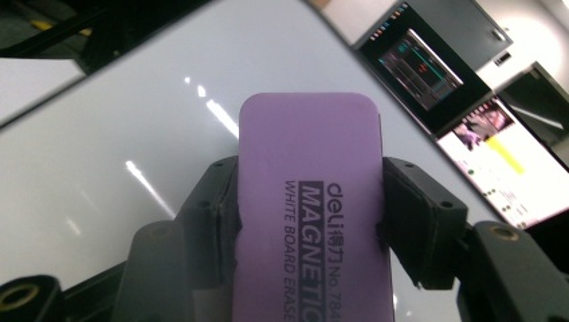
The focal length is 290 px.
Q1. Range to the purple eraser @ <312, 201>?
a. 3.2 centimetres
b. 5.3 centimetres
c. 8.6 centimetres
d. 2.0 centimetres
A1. c

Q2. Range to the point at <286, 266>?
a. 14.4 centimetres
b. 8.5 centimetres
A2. b

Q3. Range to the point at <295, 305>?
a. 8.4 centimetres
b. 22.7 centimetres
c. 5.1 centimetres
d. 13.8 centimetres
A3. a

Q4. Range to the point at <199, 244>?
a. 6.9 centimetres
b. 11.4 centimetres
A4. a

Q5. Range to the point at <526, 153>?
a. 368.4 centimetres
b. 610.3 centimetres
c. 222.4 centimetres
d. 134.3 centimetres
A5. d

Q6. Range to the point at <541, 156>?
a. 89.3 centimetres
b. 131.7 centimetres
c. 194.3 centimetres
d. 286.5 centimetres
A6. b

